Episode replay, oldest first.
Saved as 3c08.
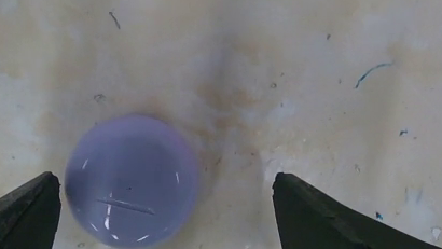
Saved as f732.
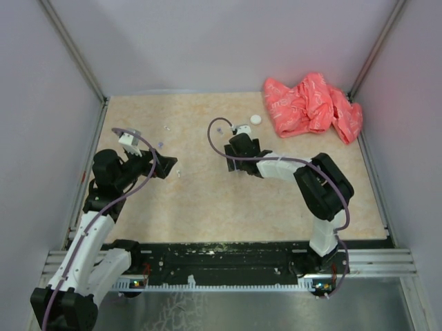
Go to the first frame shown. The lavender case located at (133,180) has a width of 4.7 cm.
